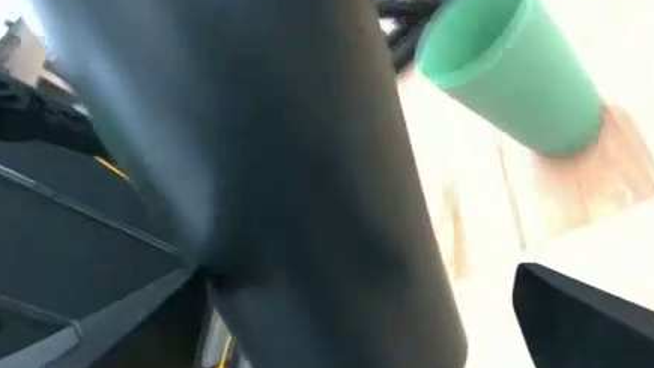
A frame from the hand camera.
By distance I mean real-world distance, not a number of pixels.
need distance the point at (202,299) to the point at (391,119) It's about 5.7 cm.
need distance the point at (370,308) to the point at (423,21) It's about 54.1 cm.
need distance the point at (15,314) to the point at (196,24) It's about 230.0 cm.
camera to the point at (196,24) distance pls Roughly 8.4 cm.
